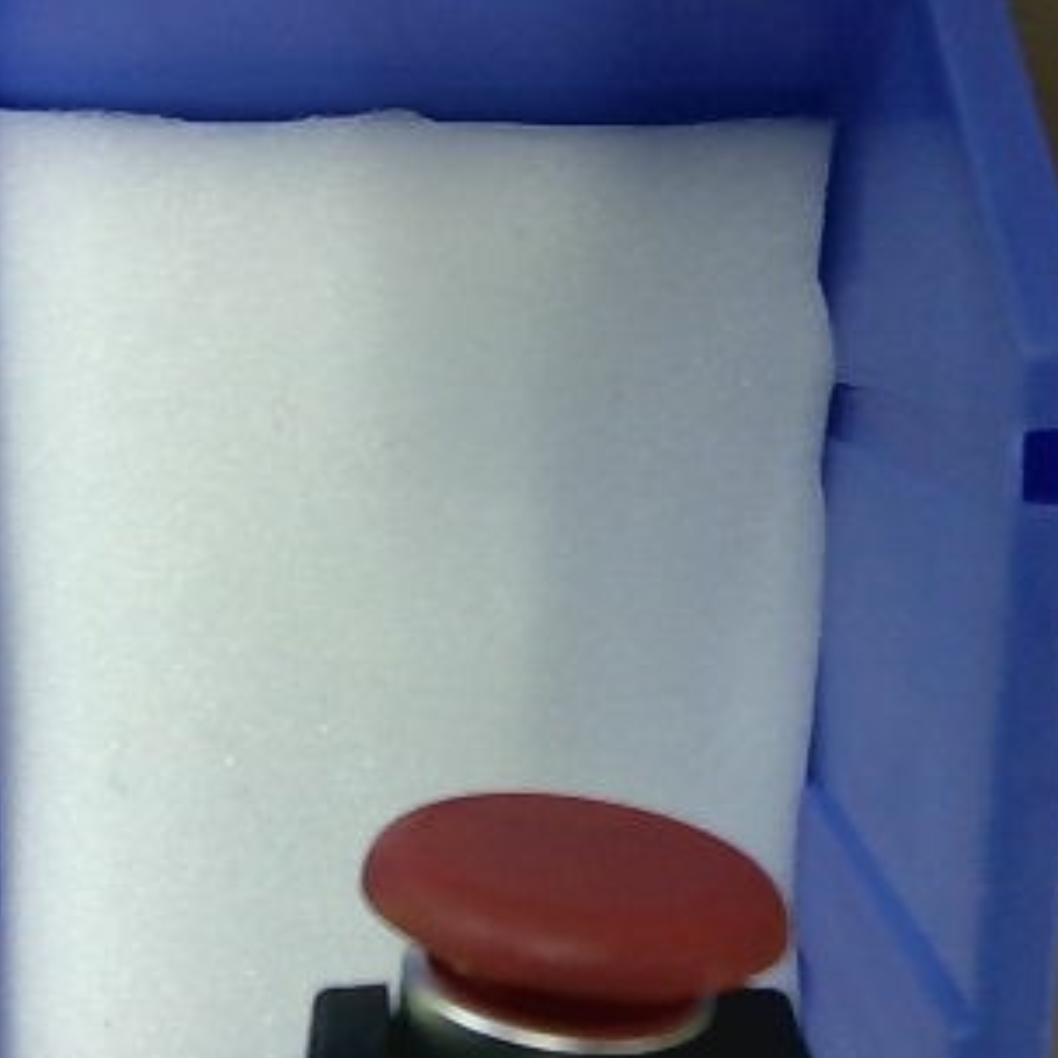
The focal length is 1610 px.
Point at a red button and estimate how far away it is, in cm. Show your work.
Location: (582, 913)
Endpoints: (362, 881), (786, 945)
Span in the image = sqrt((786 - 362)^2 + (945 - 881)^2) = 429 px
Actual span: about 4.1 cm
Distance from the camera = focal length * actual span / span in the image = 1610 * 4.1 / 429 = 15.4 cm
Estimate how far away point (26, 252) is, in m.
0.312
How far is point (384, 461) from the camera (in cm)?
31.2
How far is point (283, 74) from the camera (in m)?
0.302
